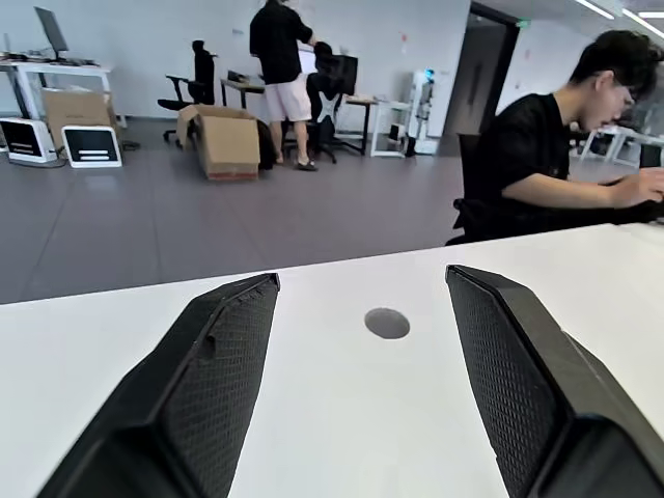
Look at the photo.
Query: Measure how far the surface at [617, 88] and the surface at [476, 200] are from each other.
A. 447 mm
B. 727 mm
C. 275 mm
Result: A
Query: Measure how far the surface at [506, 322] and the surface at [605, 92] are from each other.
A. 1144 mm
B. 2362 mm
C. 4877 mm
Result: A
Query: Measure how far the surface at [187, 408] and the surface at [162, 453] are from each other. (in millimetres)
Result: 7 mm
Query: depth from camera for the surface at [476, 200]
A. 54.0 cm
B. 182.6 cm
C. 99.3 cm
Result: C
